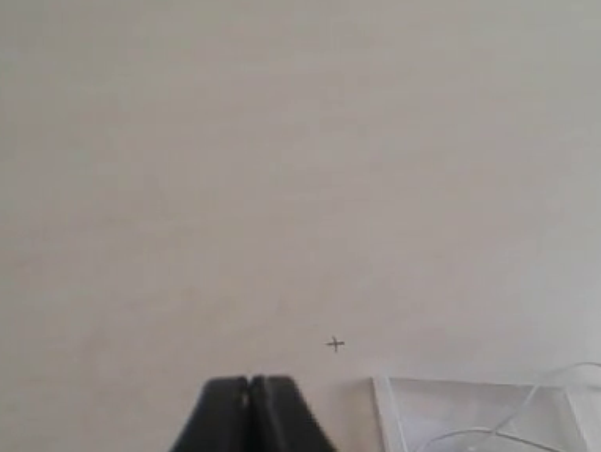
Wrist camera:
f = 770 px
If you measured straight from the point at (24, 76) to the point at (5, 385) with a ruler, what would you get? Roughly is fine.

0.22 metres

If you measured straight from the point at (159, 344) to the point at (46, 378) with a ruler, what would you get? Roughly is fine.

0.06 metres

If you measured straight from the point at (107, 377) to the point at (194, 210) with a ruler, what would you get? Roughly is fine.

0.12 metres

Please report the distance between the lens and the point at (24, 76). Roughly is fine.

0.48 metres

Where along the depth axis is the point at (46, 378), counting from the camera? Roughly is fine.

0.35 metres

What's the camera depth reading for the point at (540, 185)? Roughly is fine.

0.54 metres

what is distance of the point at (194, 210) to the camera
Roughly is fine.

0.44 metres

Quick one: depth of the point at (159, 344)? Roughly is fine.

0.37 metres

